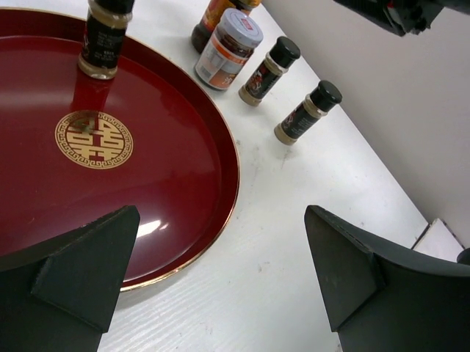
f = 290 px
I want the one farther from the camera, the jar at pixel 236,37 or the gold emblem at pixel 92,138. The jar
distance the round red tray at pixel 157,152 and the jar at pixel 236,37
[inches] Approx. 7.1 inches
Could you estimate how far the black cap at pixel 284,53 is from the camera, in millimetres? Approx. 387 millimetres
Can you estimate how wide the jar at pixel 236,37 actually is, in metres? Approx. 0.056 metres
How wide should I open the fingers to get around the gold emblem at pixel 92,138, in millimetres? Approx. 68 millimetres
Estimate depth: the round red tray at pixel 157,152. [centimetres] Approx. 30.7 centimetres
